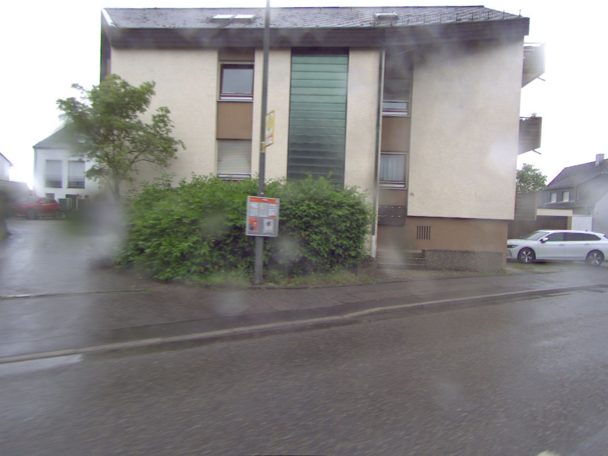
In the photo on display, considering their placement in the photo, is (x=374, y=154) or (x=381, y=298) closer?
(x=381, y=298)

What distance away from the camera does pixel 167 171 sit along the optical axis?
1320cm

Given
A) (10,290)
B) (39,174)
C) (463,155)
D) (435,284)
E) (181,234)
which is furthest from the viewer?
(39,174)

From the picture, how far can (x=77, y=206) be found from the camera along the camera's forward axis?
2723 cm

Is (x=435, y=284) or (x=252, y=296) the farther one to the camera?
(x=435, y=284)

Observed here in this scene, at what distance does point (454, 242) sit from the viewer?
575 inches

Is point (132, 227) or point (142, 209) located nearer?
point (132, 227)

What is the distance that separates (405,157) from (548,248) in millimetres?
7668

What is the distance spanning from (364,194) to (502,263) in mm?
7014

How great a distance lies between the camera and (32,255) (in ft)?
34.4

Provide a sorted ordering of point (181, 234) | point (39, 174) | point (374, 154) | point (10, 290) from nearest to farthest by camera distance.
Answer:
point (10, 290), point (181, 234), point (374, 154), point (39, 174)

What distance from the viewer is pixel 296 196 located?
9716mm

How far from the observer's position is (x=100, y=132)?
11.7 metres

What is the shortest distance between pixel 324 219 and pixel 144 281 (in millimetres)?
4599

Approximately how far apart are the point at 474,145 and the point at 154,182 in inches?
471

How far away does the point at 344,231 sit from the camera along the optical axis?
32.5 feet

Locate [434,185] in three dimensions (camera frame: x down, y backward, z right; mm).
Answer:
(-1559, -14479, 4933)

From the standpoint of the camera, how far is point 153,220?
8.74 meters

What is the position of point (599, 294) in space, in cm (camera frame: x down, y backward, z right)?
(162, -981, 747)

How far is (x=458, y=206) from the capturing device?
14.5 metres

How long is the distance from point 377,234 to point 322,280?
5926 millimetres

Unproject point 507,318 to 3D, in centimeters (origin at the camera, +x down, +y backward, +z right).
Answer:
(325, -1429, 756)

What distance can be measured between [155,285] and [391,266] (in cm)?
751
